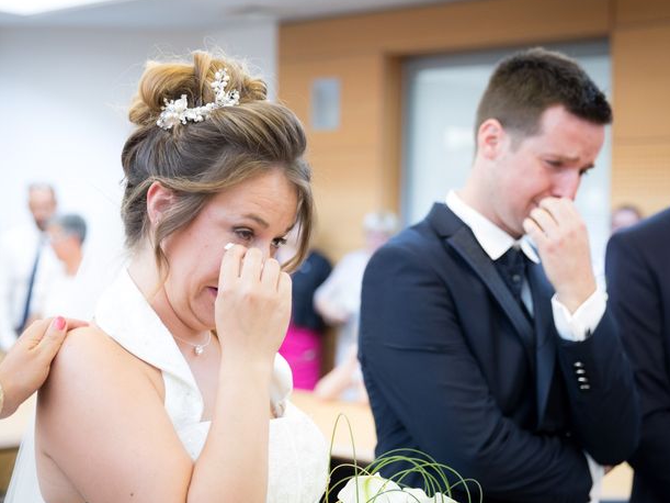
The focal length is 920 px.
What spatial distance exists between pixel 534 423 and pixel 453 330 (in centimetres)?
28

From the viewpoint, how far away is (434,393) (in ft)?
6.05

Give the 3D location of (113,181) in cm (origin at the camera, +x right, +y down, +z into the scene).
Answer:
(-228, -72, 941)

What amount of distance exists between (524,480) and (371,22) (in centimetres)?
657

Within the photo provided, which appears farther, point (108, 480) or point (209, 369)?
point (209, 369)

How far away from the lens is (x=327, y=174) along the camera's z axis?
806cm

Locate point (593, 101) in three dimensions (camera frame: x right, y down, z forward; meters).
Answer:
(0.59, -0.34, 2.11)

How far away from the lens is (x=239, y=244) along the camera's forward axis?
4.94 feet

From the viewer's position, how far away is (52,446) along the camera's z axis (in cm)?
139

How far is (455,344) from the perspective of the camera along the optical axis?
1.87 metres

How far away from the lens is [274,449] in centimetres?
167

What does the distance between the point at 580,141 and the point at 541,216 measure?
8.9 inches

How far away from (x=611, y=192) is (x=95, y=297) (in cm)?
533

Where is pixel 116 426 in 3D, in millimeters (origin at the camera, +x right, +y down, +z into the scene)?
(-317, 254, 1330)

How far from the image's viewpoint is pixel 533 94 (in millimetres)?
2120

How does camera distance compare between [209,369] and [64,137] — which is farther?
[64,137]

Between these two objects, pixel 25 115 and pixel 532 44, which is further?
pixel 25 115

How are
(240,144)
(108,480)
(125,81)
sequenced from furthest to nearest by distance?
(125,81) > (240,144) > (108,480)

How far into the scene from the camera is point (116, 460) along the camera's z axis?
1.32 m

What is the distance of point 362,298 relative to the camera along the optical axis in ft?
6.52

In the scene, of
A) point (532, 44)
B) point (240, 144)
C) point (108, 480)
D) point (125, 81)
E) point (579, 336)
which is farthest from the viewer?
point (125, 81)

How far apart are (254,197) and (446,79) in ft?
21.2

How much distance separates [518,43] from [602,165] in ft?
3.81
